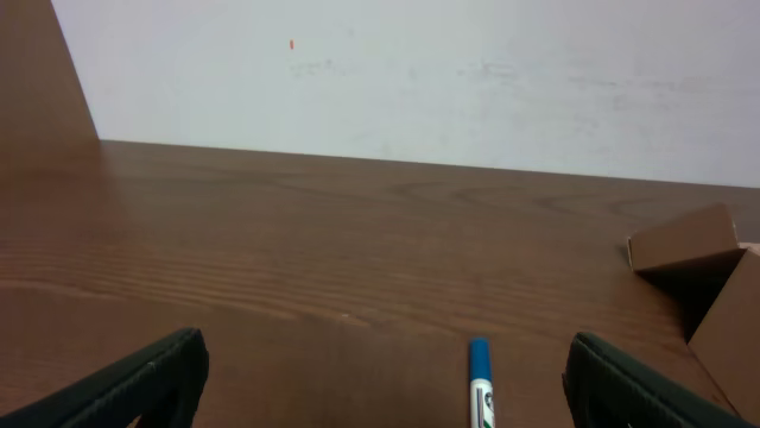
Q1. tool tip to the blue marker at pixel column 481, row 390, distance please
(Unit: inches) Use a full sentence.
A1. The blue marker at pixel column 481, row 390 is located 7.7 in from the end effector's fingertips.

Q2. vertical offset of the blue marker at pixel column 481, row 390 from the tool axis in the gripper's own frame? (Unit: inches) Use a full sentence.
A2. The up/down move of the end effector in its own frame that lines it up with the blue marker at pixel column 481, row 390 is 5.8 in down.

